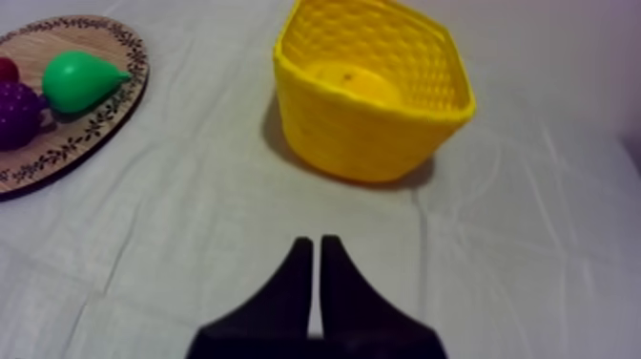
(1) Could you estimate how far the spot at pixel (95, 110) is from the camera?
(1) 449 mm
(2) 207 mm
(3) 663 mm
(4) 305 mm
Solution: (4)
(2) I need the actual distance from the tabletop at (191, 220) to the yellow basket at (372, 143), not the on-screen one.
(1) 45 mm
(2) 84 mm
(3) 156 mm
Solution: (3)
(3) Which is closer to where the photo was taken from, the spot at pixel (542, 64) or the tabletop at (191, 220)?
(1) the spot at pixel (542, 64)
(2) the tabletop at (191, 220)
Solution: (2)
